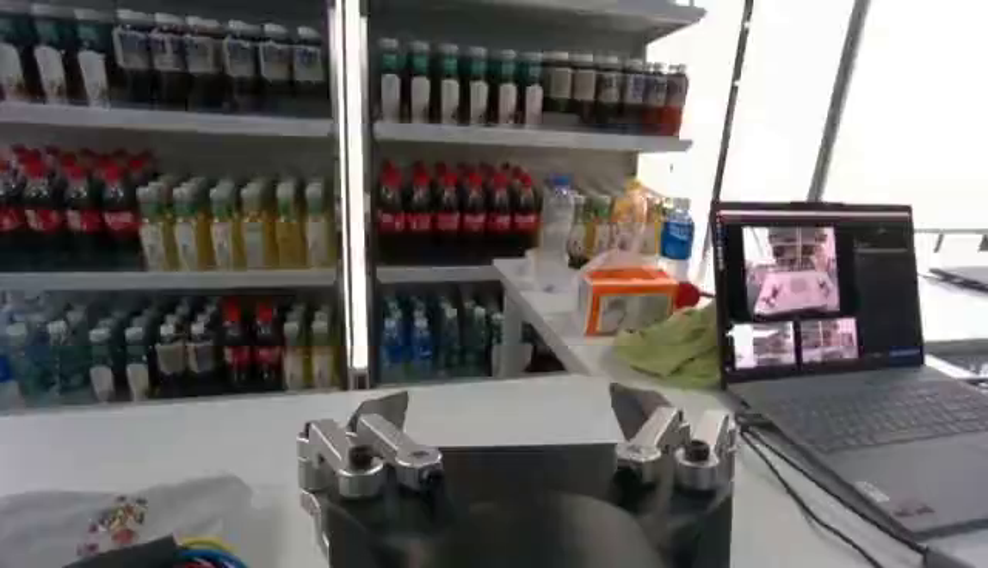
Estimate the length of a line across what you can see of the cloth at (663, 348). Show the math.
Real size ~ 13.5 cm
Edges: (615, 351), (716, 345)
Size in pixels = sqrt((716 - 615)**2 + (351 - 345)**2) = 101 px
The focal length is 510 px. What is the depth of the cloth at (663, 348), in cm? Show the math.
Depth = focal length * real size / size in pixels = 510 * 13.5 / 101 = 68.2 cm
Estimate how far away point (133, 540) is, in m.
0.354
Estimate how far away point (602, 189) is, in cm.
148.7
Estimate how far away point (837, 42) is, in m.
2.069
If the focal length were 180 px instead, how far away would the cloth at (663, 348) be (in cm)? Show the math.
Depth = focal length * real size / size in pixels = 180 * 13.5 / 101 = 24.1 cm
